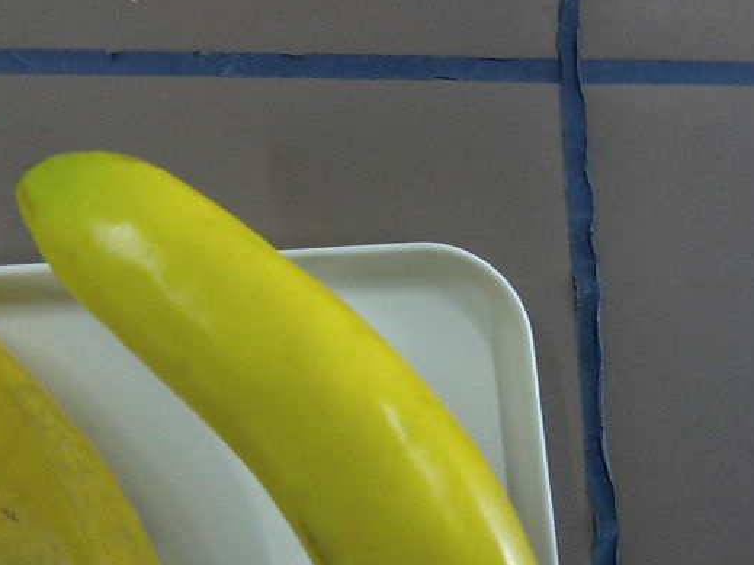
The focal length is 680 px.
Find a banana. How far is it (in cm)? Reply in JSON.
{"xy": [397, 507], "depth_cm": 11.3}
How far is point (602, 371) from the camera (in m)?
0.232
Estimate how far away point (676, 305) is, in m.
0.238
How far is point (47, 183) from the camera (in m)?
0.143
